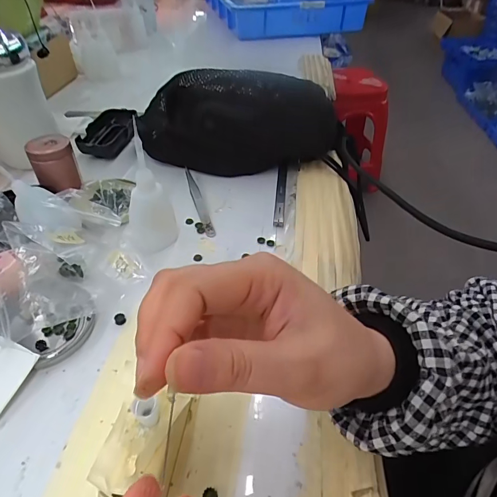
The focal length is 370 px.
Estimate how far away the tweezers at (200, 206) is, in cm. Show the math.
Edges: (186, 167), (211, 237)
Actual size across the view ≈ 8.5 cm
Apparent size = √((211 - 186)² + (237 - 167)²) = 74 px
Distance from the camera = focal length · actual size / apparent size = 370 · 8.5 / 74 = 42.5 cm
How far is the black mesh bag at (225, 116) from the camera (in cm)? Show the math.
Edges: (137, 122), (338, 130)
Actual size across the view ≈ 24.9 cm
Apparent size = √((338 - 137)² + (130 - 122)²) = 201 px
Distance from the camera = focal length · actual size / apparent size = 370 · 24.9 / 201 = 45.8 cm
